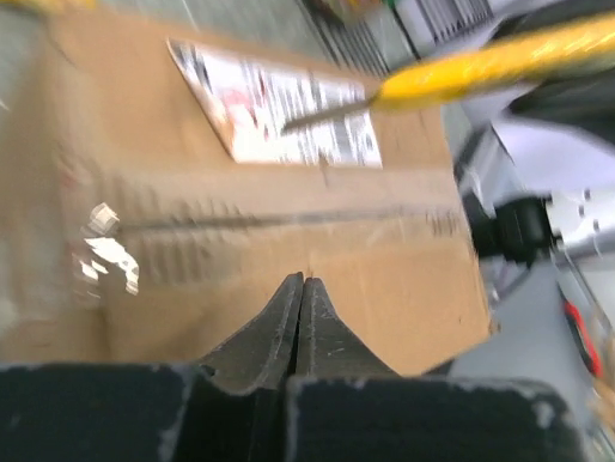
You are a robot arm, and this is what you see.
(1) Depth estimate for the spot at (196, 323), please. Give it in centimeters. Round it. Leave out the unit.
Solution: 18
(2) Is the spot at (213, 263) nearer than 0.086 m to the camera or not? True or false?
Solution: false
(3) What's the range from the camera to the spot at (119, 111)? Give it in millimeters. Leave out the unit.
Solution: 176
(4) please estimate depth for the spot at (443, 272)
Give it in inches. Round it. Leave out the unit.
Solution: 12
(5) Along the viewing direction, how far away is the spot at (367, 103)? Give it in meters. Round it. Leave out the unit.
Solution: 0.13
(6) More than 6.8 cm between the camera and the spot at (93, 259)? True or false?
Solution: true
